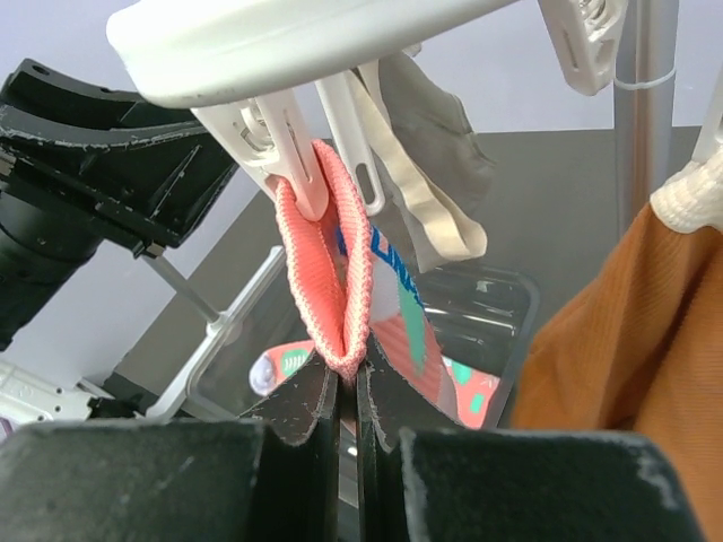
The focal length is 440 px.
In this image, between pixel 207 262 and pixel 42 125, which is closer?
pixel 42 125

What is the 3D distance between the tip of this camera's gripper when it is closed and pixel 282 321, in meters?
0.618

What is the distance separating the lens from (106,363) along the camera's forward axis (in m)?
0.915

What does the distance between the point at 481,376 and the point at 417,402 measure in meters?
0.485

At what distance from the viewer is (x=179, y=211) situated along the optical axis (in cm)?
24.8

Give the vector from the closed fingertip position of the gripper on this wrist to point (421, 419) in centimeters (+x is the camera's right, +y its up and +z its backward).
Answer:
(1.4, -0.5, 7.3)

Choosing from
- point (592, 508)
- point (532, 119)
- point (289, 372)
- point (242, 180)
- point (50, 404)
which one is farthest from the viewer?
point (242, 180)

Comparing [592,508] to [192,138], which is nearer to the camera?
[592,508]

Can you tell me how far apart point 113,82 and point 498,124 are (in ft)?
2.462

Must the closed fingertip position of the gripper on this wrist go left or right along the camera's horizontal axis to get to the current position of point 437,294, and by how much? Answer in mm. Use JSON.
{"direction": "right", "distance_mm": 117}

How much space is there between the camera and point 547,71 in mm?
731

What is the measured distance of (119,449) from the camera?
0.032 meters

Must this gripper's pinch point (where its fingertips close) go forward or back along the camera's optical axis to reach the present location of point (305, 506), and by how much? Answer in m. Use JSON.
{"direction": "back", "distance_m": 0.097}

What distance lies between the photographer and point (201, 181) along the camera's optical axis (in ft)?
0.804

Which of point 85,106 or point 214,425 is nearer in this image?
point 214,425

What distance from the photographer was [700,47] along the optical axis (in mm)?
605

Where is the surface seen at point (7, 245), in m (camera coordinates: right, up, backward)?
(-0.191, 0.016, -0.236)

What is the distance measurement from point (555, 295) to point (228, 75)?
1.889ft

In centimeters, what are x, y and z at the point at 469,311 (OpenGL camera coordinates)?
(15.1, -5.1, -61.8)

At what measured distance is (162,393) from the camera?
76.8 centimetres

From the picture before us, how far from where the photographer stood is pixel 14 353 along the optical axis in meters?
0.781

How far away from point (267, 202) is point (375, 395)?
99.5 centimetres

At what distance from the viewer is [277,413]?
0.078 m

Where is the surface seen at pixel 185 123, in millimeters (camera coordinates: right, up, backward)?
(-94, 81, -234)

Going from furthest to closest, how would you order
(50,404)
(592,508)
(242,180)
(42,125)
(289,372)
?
(242,180) > (289,372) > (50,404) > (42,125) > (592,508)

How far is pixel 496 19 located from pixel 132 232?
696 mm

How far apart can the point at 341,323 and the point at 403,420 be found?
0.046 meters
